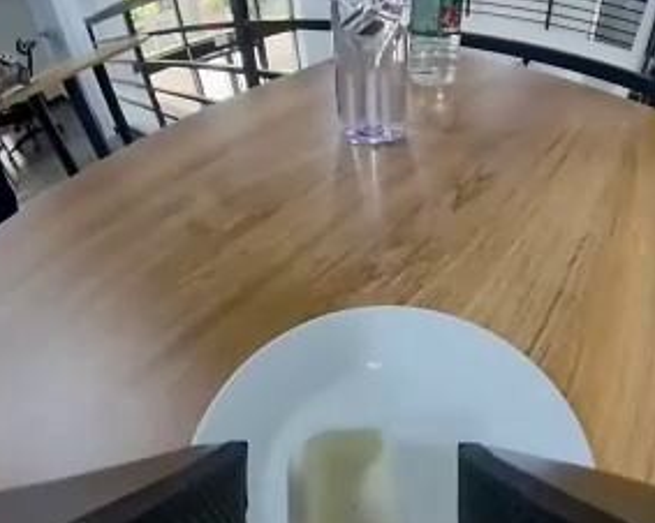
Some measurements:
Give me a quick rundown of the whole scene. A round white plate with a pale yellowish item on it sits on a wood-grain table, between the dark gripper jaws at the bottom of the frame. Farther back on the table are a clear container and a clear bottle with a green and red label. Behind the table there are dark metal railings, and another table is off to the left.
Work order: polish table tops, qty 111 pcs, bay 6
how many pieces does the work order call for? 111 pcs
Can you tell how far the spot at pixel x=396, y=227 is from the camera? Reply in plain English. From the lens, the spot at pixel x=396, y=227 is about 21.1 cm away.
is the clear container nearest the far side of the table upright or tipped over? Upright
Quick one: depth of the spot at pixel x=165, y=482? Reply in plain English. The camera depth at the spot at pixel x=165, y=482 is 6.3 cm.
Roughly how much farther back than the spot at pixel x=221, y=521 is the white plate located at x=392, y=373? Reply in plain English. The white plate located at x=392, y=373 is farther from the camera than the spot at pixel x=221, y=521 by 6.3 cm.
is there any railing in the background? Yes, there is dark metal railing behind the table.
